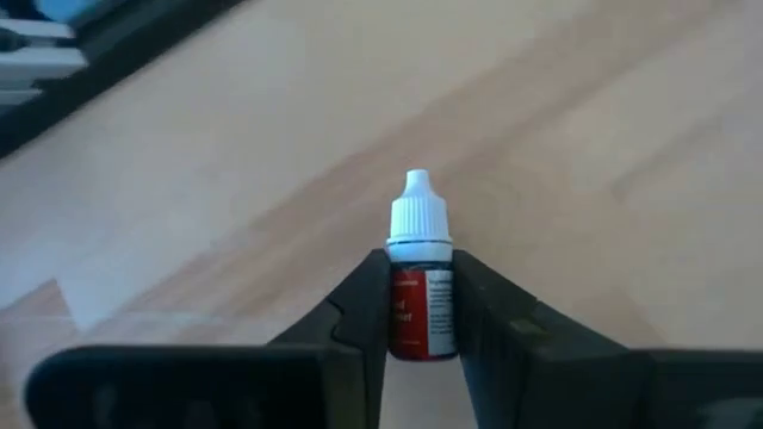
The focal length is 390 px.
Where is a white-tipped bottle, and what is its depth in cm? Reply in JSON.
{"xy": [420, 243], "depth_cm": 9.5}
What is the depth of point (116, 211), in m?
0.127
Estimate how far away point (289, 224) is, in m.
0.120
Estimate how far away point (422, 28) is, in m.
0.126
